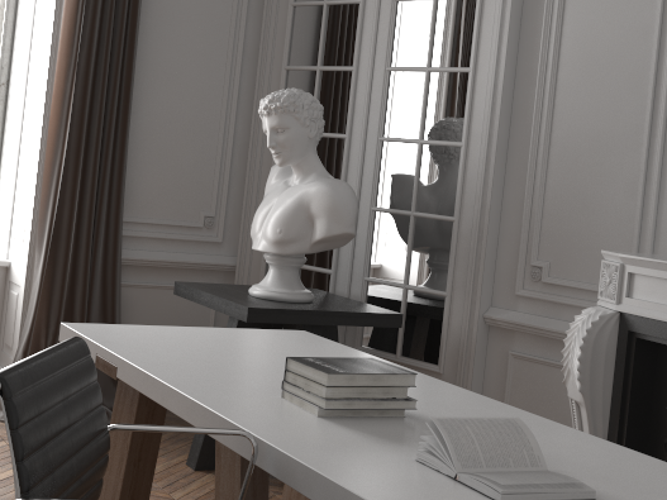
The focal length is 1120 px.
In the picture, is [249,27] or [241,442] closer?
[241,442]

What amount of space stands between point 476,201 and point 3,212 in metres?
2.55

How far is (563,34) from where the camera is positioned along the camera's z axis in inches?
186

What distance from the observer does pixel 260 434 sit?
2390 mm

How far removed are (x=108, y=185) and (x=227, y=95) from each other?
0.84 meters

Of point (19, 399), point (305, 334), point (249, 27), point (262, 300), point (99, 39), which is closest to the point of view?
point (19, 399)

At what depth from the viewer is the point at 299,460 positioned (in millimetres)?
2226

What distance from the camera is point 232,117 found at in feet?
19.4

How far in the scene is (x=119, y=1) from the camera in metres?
5.41

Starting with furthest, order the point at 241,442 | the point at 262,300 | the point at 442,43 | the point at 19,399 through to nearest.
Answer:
the point at 442,43
the point at 262,300
the point at 241,442
the point at 19,399

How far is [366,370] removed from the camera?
8.91ft

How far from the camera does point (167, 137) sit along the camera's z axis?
18.9ft

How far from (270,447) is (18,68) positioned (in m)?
4.04

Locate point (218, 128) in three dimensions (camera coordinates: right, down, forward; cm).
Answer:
(-61, -65, 590)

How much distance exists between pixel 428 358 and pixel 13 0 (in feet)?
9.66

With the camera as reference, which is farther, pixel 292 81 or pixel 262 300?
pixel 292 81

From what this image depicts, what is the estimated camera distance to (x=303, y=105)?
4.80 meters

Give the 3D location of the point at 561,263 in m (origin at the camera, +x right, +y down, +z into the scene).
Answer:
(0.93, 0.05, 4.71)

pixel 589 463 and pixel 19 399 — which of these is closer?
pixel 19 399

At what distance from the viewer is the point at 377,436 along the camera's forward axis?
2.51m

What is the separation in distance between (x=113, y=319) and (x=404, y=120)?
1.75 meters

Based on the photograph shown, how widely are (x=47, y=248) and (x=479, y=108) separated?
214 cm

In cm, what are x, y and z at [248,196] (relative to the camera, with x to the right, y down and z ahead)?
(-45, -28, 591)
